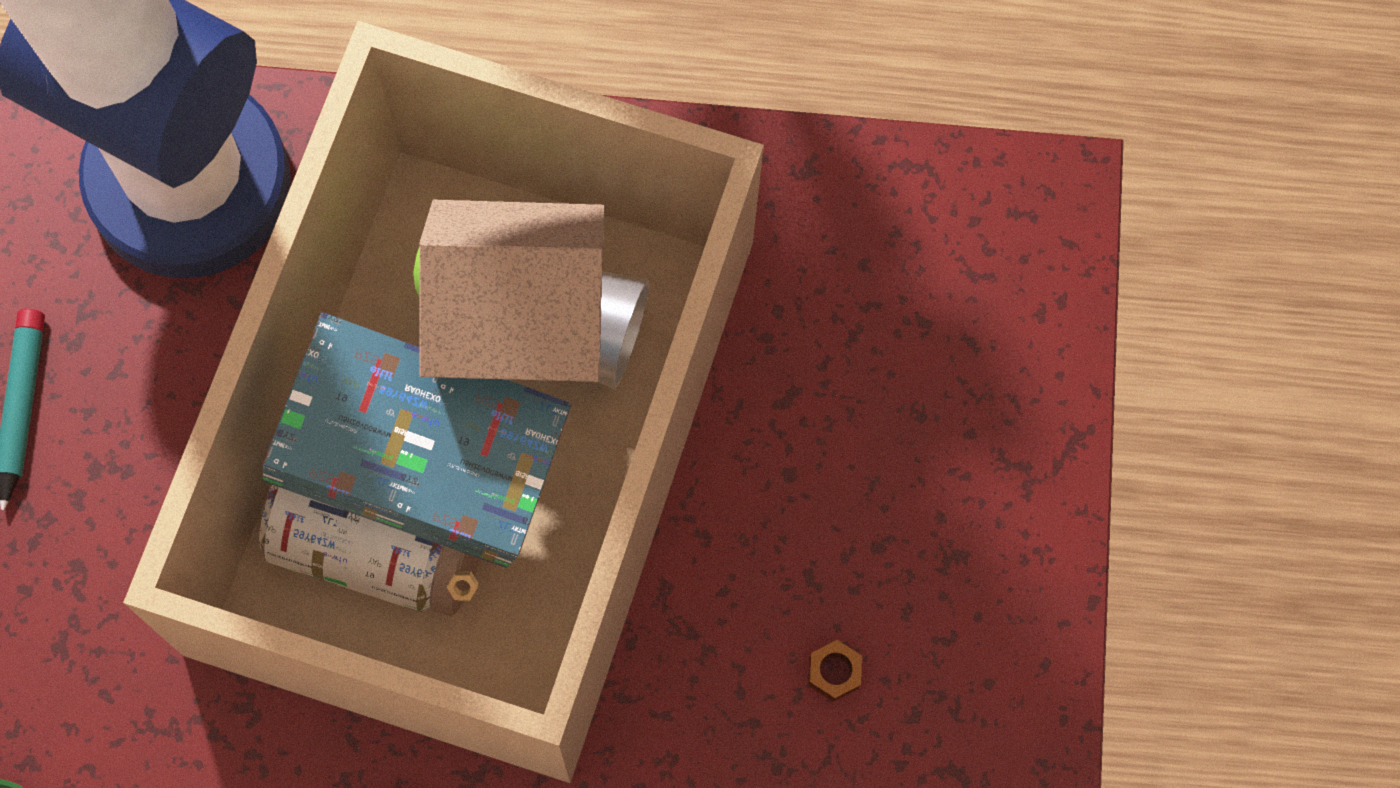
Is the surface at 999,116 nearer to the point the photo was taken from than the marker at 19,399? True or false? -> false
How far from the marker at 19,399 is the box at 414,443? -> I get 0.31 m.
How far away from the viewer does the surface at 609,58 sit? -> It's about 2.58 m away.
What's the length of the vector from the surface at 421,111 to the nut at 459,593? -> I get 0.31 m.
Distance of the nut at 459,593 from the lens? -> The nut at 459,593 sits about 1.40 m away.
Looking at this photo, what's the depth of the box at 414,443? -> The depth is 1.34 m.
